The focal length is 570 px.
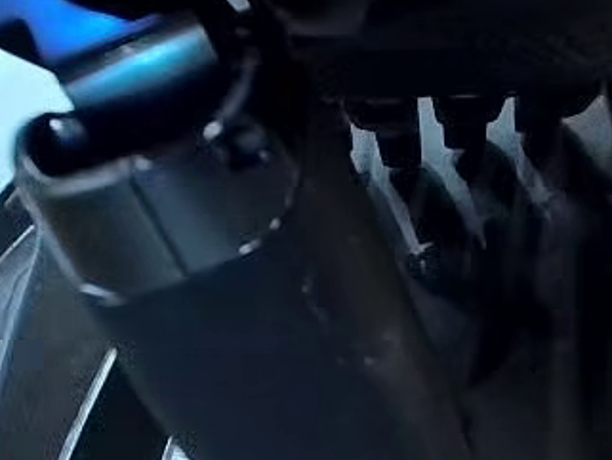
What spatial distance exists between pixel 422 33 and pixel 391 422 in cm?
4.1

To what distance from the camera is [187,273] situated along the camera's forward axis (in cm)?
5.7

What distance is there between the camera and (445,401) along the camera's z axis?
0.068 meters

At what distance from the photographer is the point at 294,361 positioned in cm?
6.1

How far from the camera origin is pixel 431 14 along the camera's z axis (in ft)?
0.177

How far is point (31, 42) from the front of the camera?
2.26 inches

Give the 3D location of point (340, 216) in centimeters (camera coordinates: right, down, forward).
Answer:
(0.4, -0.1, 6.1)

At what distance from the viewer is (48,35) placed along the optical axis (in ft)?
0.187

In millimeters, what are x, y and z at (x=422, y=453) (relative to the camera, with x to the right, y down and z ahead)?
(14, 27, 65)

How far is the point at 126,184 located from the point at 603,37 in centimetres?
4.8

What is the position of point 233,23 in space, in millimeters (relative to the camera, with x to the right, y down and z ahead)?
(-6, -19, 58)

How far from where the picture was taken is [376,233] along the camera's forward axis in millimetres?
67

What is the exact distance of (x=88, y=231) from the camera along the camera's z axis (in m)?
0.056

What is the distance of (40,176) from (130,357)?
0.019 meters

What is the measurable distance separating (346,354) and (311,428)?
0.010 meters

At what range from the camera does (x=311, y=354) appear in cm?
6.1
